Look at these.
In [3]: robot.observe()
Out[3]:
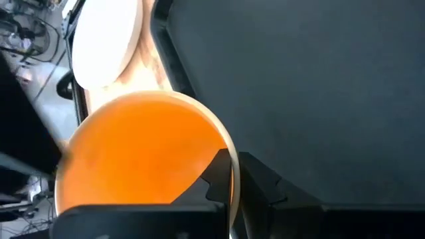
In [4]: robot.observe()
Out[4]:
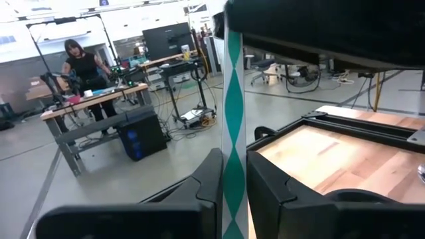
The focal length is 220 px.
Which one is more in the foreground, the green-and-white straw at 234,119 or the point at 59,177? The green-and-white straw at 234,119.
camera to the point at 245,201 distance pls 9.1 cm.
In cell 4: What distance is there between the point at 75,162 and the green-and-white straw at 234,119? 334.1 cm.
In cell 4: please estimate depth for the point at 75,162 283.0 cm.
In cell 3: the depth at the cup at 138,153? 14.2 cm.
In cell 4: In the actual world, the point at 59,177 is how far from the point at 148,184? 134.2 cm.
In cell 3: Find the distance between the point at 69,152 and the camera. 11.1 cm.
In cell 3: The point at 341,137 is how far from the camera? 20.5 cm.
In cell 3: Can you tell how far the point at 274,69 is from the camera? 25.6 cm.
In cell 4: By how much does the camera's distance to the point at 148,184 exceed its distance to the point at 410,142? 169.1 cm.
